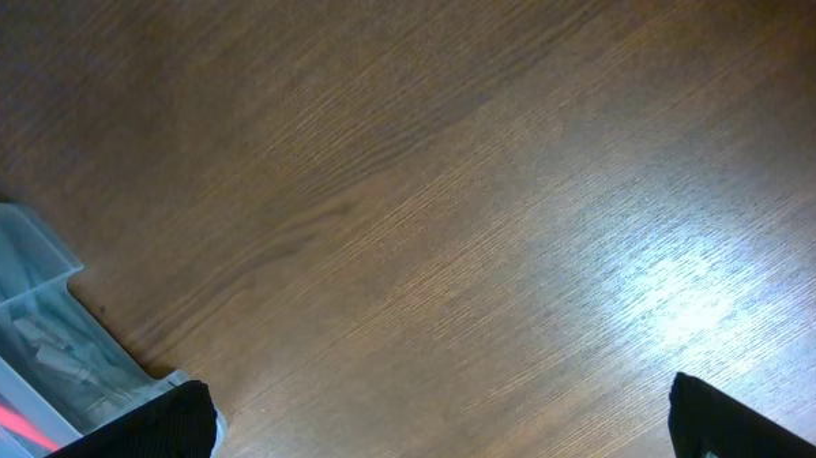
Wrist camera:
The straight-line distance between the gripper tips and the container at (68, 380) is 14.1 inches.
